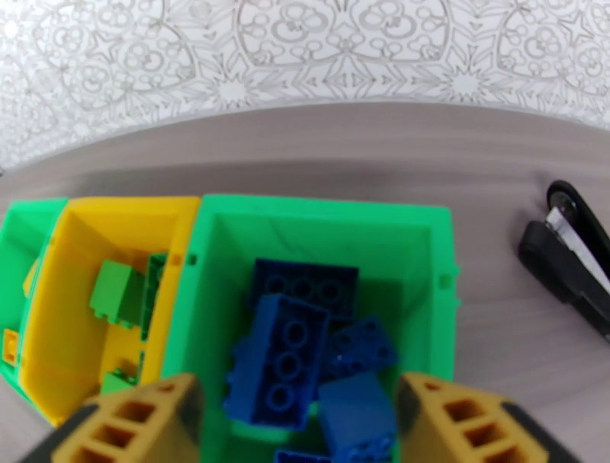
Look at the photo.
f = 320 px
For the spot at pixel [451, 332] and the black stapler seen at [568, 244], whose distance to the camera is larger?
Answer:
black stapler seen at [568, 244]
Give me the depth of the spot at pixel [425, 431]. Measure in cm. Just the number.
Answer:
6.5
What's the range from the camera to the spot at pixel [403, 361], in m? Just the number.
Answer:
0.162
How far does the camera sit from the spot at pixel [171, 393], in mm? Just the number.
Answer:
74
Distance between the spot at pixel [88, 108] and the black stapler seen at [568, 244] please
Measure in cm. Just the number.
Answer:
52.0
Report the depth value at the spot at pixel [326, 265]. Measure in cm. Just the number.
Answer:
18.2
